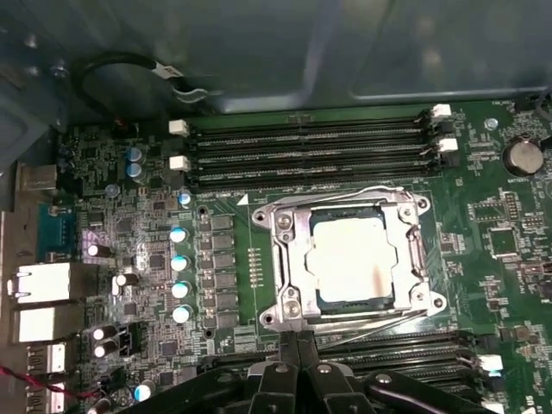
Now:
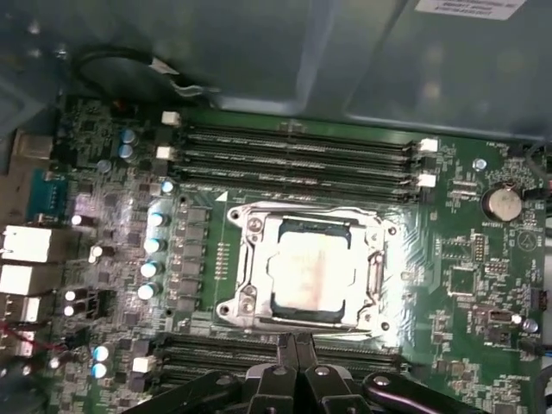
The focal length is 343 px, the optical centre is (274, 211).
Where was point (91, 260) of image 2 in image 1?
[115, 292]
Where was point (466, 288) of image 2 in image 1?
[508, 248]
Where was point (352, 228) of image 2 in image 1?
[383, 208]
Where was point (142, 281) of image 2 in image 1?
[174, 305]
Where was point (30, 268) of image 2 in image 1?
[52, 309]
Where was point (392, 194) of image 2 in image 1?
[415, 166]
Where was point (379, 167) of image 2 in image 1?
[396, 143]
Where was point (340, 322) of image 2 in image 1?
[392, 307]
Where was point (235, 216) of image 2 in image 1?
[260, 217]
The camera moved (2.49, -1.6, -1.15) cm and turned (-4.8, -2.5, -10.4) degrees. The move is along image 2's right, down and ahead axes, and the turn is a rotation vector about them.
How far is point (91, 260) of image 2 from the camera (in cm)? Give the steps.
Match in image 1: (115, 292)
Lens distortion: small
Without the rotation = (115, 292) rotated by (4.8, 2.5, 10.4) degrees = (126, 234)
Parallax in x = 126 - 91 = 35 px
Pixels from centre = 126 - 274 = -148 px
Depth = (focal length * move right - pixels from centre * move ahead) / parallax = (343 * 2.49 - (-148) * (-1.15)) / 35 = (854.07 - 170.2) / 35 = 683.87 / 35 = 19.5 cm
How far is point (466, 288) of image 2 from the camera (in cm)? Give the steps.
Match in image 1: (508, 248)
Lens distortion: small
Without the rotation = (508, 248) rotated by (4.8, 2.5, 10.4) degrees = (520, 264)
Parallax in x = 520 - 466 = 54 px
Pixels from centre = 520 - 274 = 246 px
Depth = (focal length * move right - pixels from centre * move ahead) / parallax = (343 * 2.49 - 246 * (-1.15)) / 54 = (854.07 - (-282.9)) / 54 = 1136.97 / 54 = 21.1 cm
